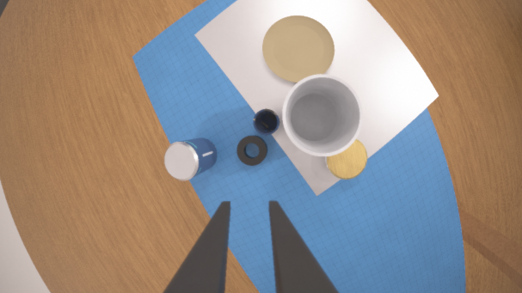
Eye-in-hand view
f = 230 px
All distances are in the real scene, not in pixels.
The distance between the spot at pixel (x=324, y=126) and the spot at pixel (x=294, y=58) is 15 cm.
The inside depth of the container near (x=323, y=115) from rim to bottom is 16 cm.
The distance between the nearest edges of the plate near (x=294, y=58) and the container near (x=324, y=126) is 2 cm.
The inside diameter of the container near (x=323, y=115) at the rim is 10 cm.
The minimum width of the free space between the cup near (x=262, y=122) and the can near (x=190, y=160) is 11 cm.
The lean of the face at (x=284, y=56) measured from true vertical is 90 degrees.
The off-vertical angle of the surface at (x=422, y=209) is 90 degrees.
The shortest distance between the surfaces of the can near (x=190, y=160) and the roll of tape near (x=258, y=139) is 5 cm.
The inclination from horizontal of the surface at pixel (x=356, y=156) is 0 degrees.
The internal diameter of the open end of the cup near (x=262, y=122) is 4 cm.
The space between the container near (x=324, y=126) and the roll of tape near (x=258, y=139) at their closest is 6 cm.
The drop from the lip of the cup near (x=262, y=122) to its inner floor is 6 cm.
